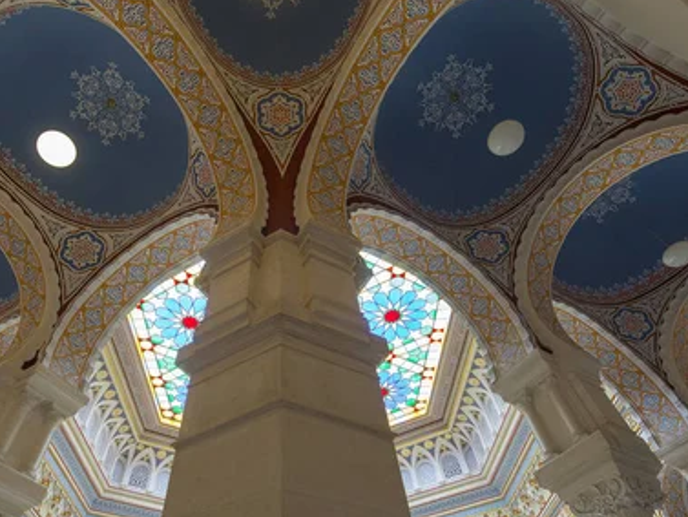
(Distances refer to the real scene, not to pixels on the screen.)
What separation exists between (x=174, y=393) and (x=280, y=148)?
281 inches

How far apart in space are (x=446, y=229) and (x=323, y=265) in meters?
2.63

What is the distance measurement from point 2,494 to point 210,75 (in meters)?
3.53

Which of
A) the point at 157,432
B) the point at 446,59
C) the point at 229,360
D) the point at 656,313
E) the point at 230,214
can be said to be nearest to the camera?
the point at 229,360

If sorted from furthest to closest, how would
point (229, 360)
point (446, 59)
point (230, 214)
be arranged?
point (446, 59) > point (230, 214) > point (229, 360)

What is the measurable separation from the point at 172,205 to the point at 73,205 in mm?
947

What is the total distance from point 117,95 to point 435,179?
3093mm

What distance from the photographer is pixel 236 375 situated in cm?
301

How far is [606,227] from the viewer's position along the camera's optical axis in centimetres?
695

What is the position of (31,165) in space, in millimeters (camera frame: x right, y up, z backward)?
(-2901, 865, -5692)

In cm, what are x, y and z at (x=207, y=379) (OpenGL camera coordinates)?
(-69, -60, -311)

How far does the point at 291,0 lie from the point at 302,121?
948 millimetres

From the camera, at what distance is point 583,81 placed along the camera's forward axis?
580 centimetres

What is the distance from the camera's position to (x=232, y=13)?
5.11 m

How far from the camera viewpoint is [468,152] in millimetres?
6256

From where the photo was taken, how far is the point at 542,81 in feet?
19.2

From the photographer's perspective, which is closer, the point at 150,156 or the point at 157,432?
the point at 150,156

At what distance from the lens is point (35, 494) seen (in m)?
4.46

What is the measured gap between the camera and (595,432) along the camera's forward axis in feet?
14.9

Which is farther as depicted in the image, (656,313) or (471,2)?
(656,313)

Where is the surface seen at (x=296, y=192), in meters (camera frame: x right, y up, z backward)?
(-0.37, 0.50, -4.85)

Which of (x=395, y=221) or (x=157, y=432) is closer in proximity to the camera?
(x=395, y=221)

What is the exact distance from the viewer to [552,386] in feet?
16.7
